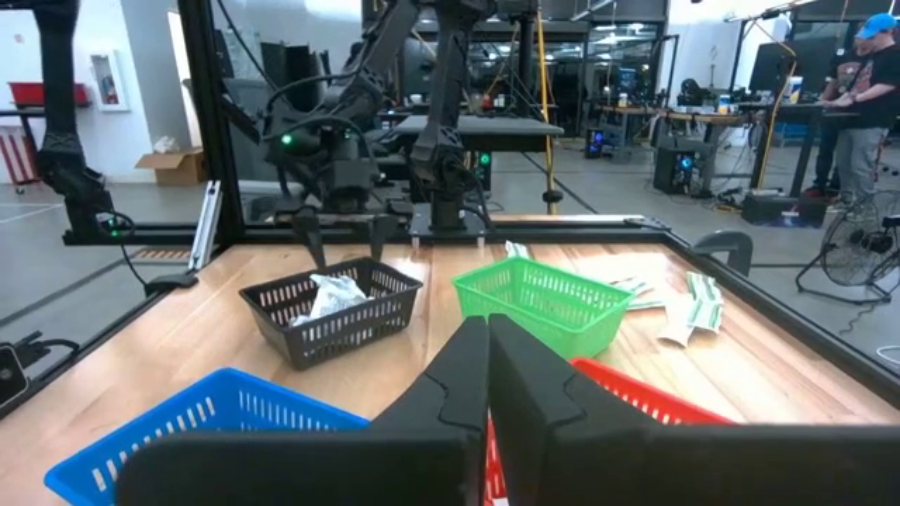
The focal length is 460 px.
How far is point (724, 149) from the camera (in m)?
3.730
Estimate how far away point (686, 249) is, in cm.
71.2
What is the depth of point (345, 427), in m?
0.281
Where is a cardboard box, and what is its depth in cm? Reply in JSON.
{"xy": [179, 167], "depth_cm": 399.8}
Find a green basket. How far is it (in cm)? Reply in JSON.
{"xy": [567, 308], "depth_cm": 50.5}
